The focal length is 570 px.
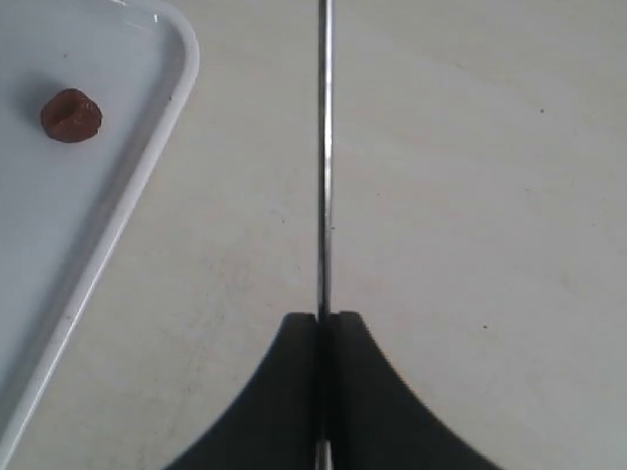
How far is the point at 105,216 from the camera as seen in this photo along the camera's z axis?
0.790 feet

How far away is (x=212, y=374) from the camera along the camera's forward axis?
0.788 feet

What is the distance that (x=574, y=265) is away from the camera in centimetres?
25.1

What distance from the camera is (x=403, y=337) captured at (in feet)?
0.804

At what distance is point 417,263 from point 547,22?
5.10 inches

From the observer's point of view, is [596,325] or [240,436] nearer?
[240,436]

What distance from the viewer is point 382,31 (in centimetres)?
26.1

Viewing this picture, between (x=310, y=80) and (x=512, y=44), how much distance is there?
0.096 m

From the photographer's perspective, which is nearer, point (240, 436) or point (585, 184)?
point (240, 436)

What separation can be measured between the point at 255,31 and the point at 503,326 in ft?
0.559

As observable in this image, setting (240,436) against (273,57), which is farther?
(273,57)

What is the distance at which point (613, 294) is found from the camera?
250 mm

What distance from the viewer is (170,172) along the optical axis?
9.83 inches

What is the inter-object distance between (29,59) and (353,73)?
0.143m

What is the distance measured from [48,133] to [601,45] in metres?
0.249

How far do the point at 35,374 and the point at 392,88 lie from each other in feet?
0.624

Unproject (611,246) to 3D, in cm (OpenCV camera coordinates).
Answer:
(13.0, 0.5, 25.2)

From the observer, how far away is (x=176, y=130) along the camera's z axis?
0.252 metres

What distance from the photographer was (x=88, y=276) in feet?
0.771

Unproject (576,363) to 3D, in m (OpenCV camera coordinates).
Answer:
(0.110, 0.054, 0.247)

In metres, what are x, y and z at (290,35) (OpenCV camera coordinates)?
(-0.011, -0.092, 0.259)
